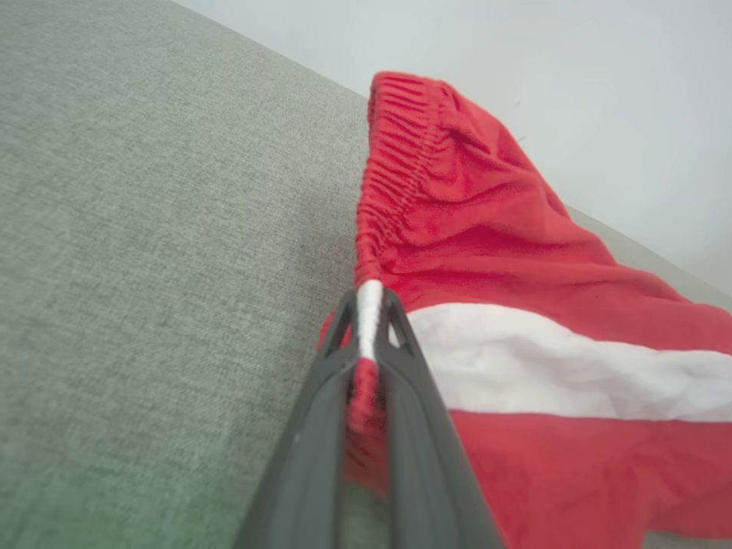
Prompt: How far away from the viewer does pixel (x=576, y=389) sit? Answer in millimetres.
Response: around 122 mm

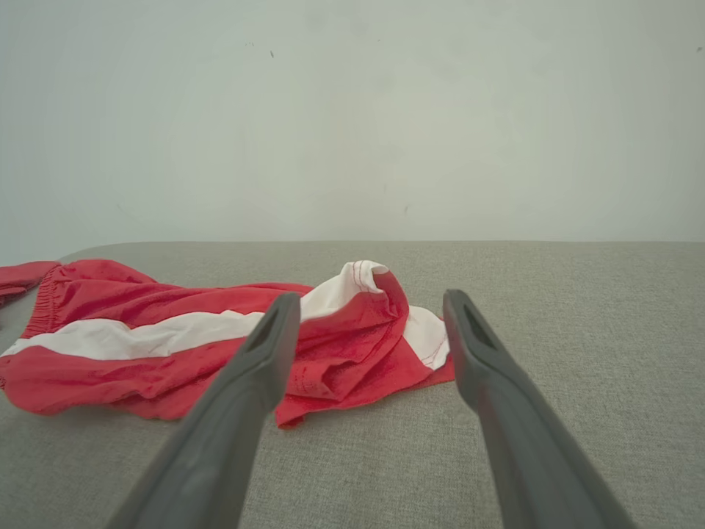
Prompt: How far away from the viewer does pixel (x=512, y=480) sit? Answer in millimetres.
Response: around 57 mm

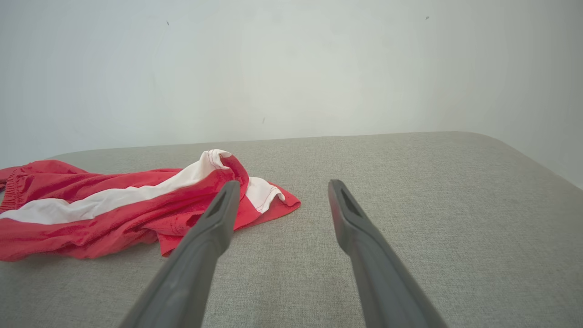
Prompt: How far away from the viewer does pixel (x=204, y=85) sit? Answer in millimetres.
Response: around 579 mm

